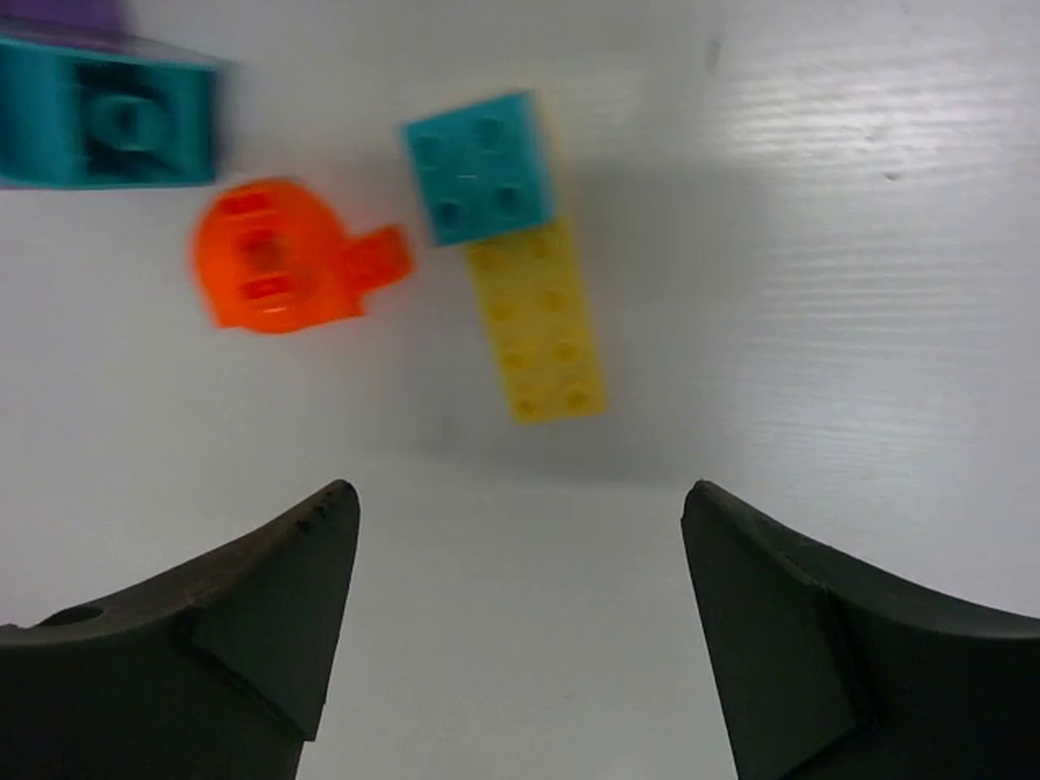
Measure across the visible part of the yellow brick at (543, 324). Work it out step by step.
True span ≈ 3.1 cm
Edges: (490, 339), (588, 313)
Span in the image = √((588 − 490)² + (339 − 313)²) = 101 px
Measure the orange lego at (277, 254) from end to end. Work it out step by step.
True span ≈ 6.3 cm
Edges: (196, 274), (396, 227)
Span in the image = √((396 − 196)² + (274 − 227)²) = 205 px
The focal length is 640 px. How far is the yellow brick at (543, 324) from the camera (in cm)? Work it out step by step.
Distance from the camera = focal length × true span / span in the image = 640 × 3.1 / 101 = 19.6 cm
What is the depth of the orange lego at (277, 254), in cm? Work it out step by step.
Distance from the camera = focal length × true span / span in the image = 640 × 6.3 / 205 = 19.7 cm
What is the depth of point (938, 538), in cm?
20.7
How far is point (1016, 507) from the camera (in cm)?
19.8
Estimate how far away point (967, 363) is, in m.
0.182
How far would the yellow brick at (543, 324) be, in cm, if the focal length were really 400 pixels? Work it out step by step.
Distance from the camera = focal length × true span / span in the image = 400 × 3.1 / 101 = 12.3 cm
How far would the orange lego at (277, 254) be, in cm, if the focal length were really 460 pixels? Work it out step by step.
Distance from the camera = focal length × true span / span in the image = 460 × 6.3 / 205 = 14.1 cm
